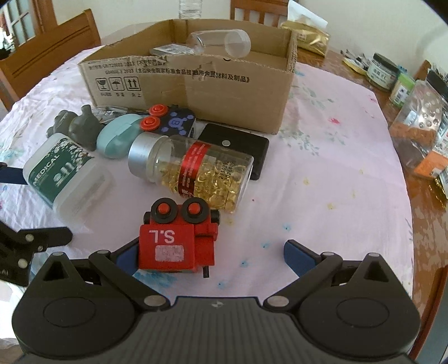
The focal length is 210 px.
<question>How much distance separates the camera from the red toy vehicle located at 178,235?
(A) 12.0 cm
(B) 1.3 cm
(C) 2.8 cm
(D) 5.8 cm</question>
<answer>(A)</answer>
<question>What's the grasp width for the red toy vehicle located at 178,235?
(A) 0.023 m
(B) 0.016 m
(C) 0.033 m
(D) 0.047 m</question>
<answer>(D)</answer>
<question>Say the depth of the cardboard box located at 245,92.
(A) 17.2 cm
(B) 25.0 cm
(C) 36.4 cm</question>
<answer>(A)</answer>
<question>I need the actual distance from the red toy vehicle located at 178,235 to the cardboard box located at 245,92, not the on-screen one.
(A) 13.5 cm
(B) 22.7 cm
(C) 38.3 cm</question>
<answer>(A)</answer>
